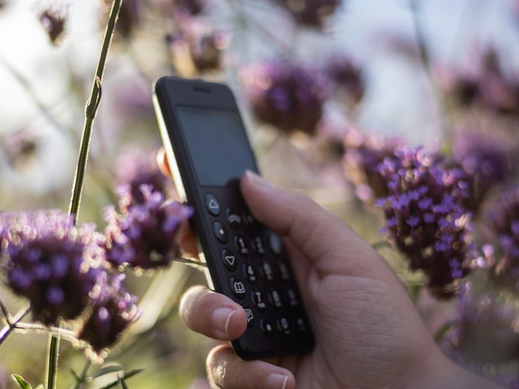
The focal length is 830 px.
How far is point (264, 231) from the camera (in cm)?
36.5
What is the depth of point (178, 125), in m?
0.342
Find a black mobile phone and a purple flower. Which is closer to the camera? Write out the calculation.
Black mobile phone: at (227, 215), depth ≈ 34.5 cm
Purple flower: at (427, 217), depth ≈ 31.1 cm
Compare the depths: 31.1 < 34.5
Closer to the camera: purple flower
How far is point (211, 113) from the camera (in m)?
0.362
